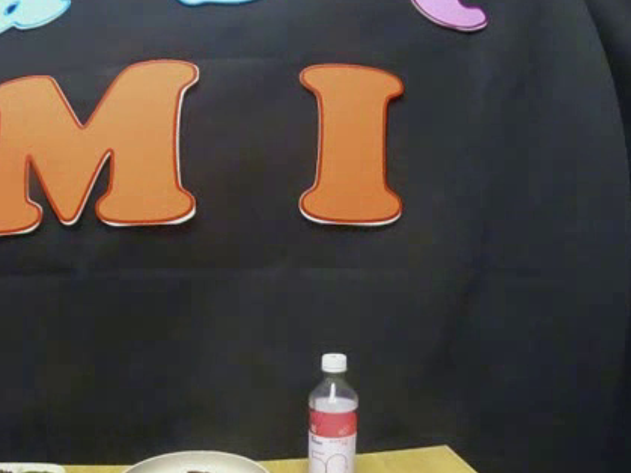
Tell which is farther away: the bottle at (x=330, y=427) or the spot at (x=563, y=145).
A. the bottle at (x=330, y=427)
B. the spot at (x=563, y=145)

B.

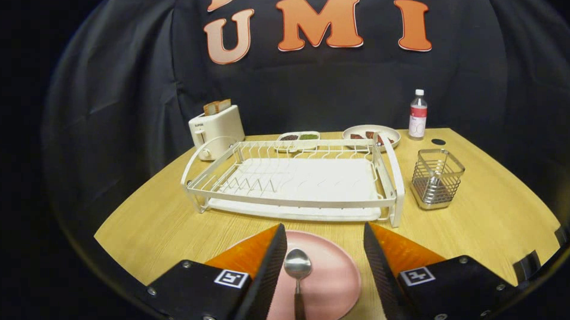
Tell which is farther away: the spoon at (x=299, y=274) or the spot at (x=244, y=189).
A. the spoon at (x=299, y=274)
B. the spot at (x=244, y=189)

B.

